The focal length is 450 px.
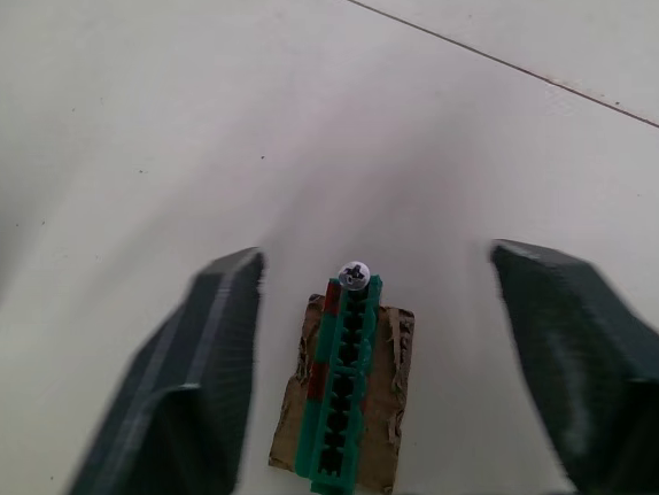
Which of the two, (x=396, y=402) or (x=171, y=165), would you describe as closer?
(x=396, y=402)

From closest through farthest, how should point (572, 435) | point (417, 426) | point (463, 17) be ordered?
1. point (572, 435)
2. point (417, 426)
3. point (463, 17)

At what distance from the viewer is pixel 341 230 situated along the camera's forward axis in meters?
0.122

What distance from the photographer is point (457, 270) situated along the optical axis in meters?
0.113

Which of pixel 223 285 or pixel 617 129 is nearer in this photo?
pixel 223 285

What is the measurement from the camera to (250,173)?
0.436ft

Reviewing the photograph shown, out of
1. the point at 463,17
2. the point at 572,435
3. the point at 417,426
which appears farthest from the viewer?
the point at 463,17

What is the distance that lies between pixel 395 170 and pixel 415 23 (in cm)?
6.4

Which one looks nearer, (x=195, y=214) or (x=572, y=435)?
(x=572, y=435)

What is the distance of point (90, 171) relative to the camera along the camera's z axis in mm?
138

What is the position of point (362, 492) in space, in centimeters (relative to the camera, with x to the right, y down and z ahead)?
(0.7, 5.1, 9.3)

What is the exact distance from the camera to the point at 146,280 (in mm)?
120

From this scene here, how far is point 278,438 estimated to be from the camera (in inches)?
3.84

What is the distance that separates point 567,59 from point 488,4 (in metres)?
0.036

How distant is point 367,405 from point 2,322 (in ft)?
0.327

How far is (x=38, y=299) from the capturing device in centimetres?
12.1

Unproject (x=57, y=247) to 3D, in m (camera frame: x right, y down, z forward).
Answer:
(-0.078, 0.000, 0.128)

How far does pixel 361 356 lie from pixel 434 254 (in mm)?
36

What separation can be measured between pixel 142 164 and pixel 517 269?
11.0 cm

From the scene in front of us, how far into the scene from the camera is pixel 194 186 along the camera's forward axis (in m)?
0.132

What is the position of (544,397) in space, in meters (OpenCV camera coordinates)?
(0.038, 0.026, 0.079)

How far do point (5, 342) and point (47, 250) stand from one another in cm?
2.7

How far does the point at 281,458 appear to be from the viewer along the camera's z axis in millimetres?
95
